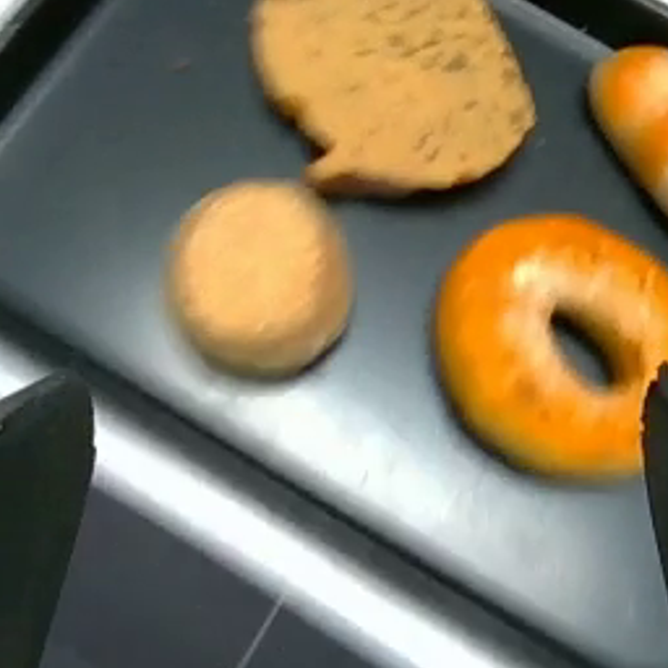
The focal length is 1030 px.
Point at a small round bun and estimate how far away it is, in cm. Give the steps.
Location: (259, 272)
Edges: (258, 181), (258, 377)
Span in pixels = 377 − 181 = 196 px
Actual span ≈ 6.6 cm
Depth = focal length × actual span / span in pixels = 1030 × 6.6 / 196 = 34.7 cm
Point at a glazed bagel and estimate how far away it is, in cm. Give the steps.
Location: (489, 350)
Edges: (483, 445), (639, 248)
Span in pixels = √((639 − 483)² + (445 − 248)²) = 251 px
Actual span ≈ 8.6 cm
Depth = focal length × actual span / span in pixels = 1030 × 8.6 / 251 = 35.3 cm
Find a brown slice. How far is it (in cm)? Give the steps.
Location: (387, 58)
Edges: (283, 116), (492, 14)
Span in pixels = √((492 − 283)² + (116 − 14)²) = 233 px
Actual span ≈ 8.8 cm
Depth = focal length × actual span / span in pixels = 1030 × 8.8 / 233 = 38.9 cm
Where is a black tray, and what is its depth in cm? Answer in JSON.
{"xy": [16, 207], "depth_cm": 37.4}
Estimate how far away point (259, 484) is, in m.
0.350
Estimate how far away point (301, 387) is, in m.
0.364
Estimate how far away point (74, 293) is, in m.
0.366
